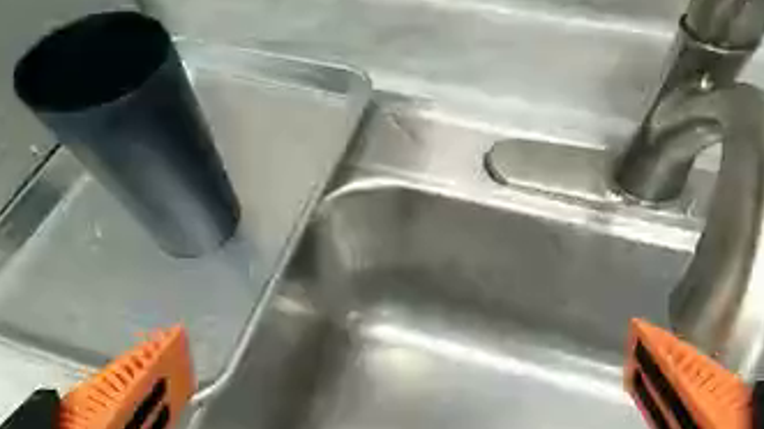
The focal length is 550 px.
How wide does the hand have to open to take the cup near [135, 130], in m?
0.081

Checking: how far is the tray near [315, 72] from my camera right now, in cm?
52.8

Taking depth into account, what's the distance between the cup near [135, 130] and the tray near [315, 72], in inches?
9.5

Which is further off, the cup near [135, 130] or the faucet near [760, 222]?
cup

